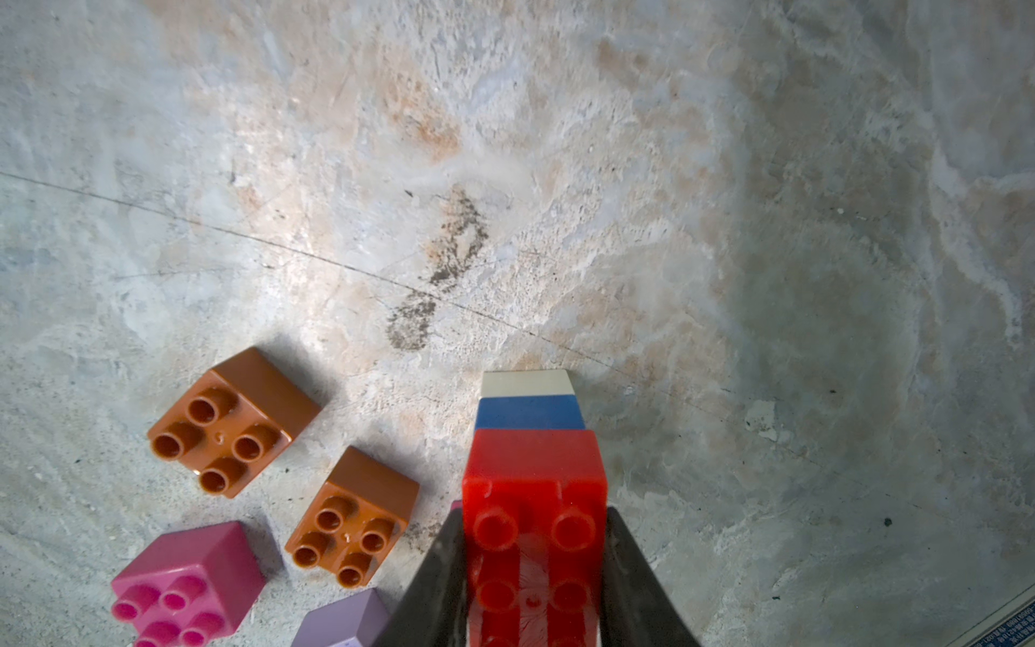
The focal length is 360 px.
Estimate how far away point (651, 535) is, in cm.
16.0
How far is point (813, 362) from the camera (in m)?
0.144
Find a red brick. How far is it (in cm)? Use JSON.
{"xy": [534, 493], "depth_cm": 7.6}
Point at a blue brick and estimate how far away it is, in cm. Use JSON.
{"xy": [528, 413], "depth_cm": 10.4}
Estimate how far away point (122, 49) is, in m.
0.102
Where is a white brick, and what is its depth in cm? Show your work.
Location: (526, 381)
Edges: (481, 385), (570, 381)
Size in the image = √((570 − 481)² + (385 − 381)²) = 89 px
Actual size ≈ 3.0 cm
Distance = focal length × actual size ÷ size in the image = 360 × 3.0 ÷ 89 = 12.1 cm
